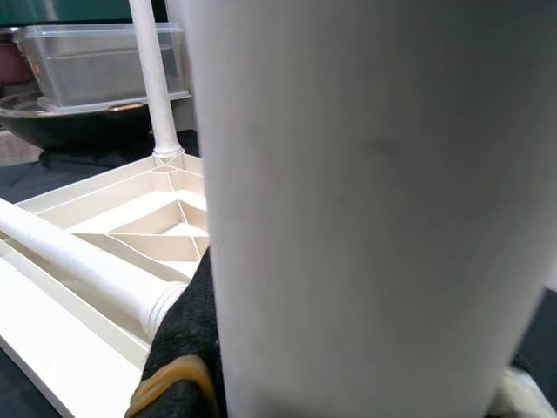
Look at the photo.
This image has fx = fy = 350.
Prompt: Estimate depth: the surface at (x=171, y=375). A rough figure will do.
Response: about 6 centimetres

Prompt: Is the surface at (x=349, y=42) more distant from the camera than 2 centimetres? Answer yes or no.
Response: yes

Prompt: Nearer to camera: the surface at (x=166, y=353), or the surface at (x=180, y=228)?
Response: the surface at (x=166, y=353)

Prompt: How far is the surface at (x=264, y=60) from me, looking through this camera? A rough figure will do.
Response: about 4 centimetres

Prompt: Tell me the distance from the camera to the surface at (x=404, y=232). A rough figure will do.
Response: about 5 centimetres

